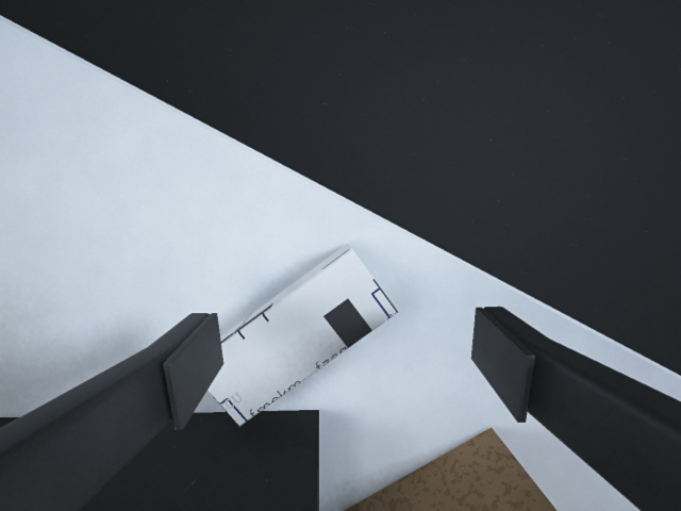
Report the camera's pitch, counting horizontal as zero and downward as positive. 82°
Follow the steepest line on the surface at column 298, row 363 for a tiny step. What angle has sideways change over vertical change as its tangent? 90°
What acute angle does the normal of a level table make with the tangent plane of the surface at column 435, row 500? 0°
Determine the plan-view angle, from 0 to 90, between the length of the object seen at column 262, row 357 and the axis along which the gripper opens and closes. 35°
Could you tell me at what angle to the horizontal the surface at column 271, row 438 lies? 90°
